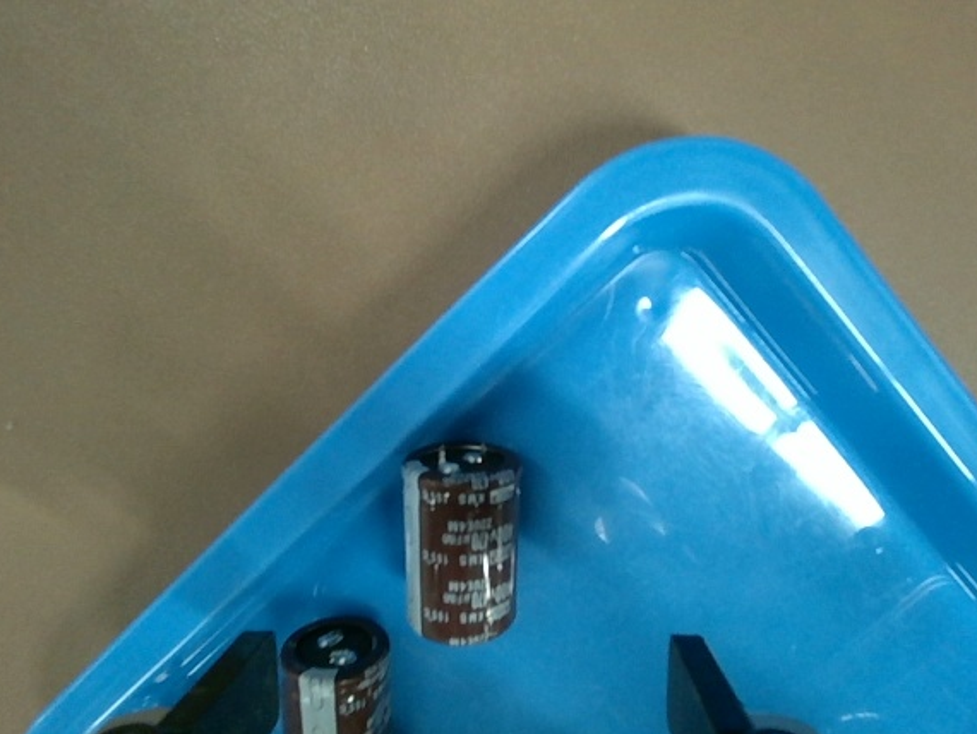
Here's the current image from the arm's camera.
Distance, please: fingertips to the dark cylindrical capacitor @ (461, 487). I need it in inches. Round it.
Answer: 2 in.
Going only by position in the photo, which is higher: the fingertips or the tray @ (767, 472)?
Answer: The tray @ (767, 472).
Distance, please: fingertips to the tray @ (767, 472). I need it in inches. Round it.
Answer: 4 in.
